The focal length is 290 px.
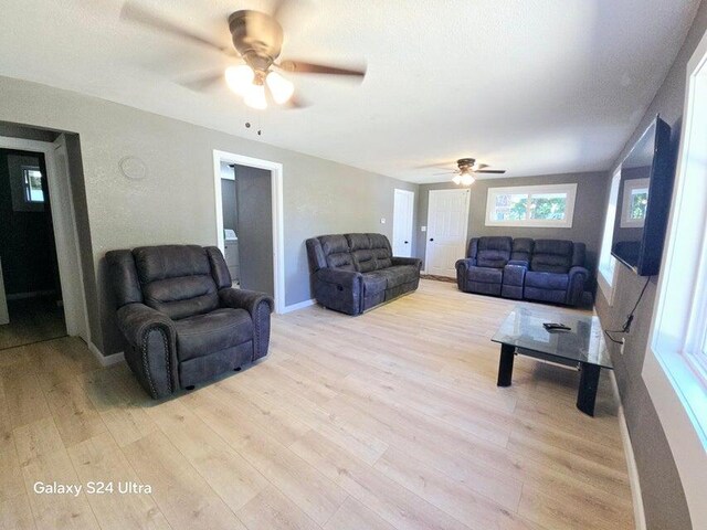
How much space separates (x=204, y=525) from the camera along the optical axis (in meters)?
1.24

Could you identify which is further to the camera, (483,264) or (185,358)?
(483,264)

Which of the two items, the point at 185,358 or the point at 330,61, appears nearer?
the point at 330,61

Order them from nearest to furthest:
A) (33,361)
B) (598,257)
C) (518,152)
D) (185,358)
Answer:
(185,358) < (33,361) < (518,152) < (598,257)

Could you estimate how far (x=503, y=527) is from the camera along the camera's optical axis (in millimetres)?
1242

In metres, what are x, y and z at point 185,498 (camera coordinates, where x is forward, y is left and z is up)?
(1.36, 0.80, -1.11)

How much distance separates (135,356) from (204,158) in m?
2.01

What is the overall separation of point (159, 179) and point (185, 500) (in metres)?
2.58

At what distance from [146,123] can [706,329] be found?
393 cm

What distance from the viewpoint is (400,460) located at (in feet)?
5.19

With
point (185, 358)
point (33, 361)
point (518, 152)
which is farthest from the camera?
point (518, 152)

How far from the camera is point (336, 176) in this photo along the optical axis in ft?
15.4

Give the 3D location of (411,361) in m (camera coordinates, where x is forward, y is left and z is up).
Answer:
(2.70, -0.55, -0.91)

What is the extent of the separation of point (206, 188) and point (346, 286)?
2.04 metres

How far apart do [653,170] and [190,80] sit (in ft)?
9.26

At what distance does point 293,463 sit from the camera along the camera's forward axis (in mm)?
1563

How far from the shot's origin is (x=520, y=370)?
257 centimetres

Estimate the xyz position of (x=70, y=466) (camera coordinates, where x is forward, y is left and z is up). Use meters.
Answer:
(1.52, 1.50, -1.07)

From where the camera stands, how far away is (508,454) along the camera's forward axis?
163 cm

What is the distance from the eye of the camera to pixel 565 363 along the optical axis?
206 centimetres

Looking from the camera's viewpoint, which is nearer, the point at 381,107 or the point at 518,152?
the point at 381,107

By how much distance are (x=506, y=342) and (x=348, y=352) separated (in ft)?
4.66

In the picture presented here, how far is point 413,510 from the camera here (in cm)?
131
